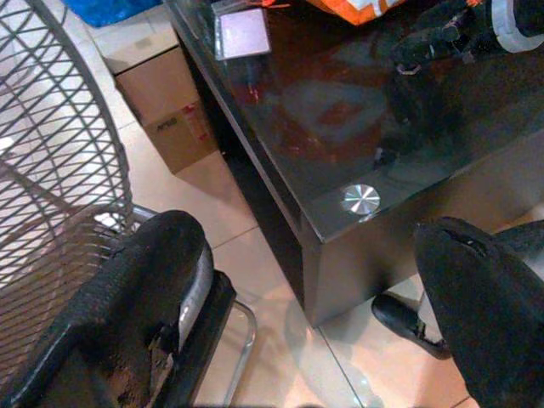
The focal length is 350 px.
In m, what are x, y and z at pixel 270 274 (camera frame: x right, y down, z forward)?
(-0.008, 0.161, 0.795)

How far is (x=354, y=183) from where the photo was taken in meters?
0.301

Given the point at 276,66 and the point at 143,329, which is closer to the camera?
the point at 143,329

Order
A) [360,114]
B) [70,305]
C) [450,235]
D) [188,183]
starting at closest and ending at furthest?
[70,305], [450,235], [360,114], [188,183]

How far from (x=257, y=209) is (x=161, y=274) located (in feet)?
2.565

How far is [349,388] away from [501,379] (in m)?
0.709

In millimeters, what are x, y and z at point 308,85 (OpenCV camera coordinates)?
(36, -124, 359)

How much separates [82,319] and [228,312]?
35.9 cm

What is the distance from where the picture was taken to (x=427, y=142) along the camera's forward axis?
1.018ft

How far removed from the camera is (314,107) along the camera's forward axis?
34.5 cm

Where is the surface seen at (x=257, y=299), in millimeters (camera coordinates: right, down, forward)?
(-38, 213, 772)

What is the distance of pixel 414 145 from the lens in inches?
12.23

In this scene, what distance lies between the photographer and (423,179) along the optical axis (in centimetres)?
29.6

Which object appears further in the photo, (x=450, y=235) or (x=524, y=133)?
(x=524, y=133)

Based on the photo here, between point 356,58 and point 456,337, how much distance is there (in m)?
0.346

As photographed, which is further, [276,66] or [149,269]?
[276,66]

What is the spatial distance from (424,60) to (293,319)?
58.1cm

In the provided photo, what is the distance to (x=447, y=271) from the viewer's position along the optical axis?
0.085 metres

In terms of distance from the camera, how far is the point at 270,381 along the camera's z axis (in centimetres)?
70.0

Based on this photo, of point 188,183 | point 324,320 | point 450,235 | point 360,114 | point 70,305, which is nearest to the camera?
point 70,305

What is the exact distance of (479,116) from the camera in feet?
1.034

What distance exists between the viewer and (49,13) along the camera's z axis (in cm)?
18.9

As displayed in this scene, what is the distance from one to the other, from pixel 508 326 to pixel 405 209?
0.841 feet
